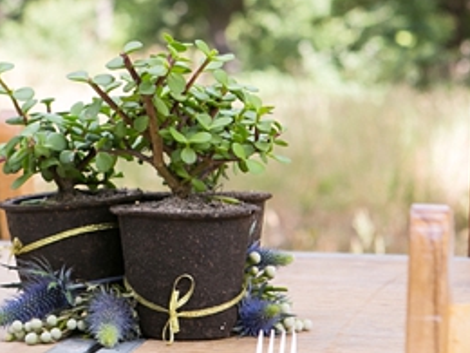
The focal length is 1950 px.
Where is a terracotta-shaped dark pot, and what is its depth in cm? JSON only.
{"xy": [65, 219], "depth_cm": 162.6}
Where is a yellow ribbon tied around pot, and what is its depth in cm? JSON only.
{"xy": [179, 305], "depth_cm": 156.0}
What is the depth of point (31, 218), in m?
1.63
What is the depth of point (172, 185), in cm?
160.5
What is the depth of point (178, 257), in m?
1.56
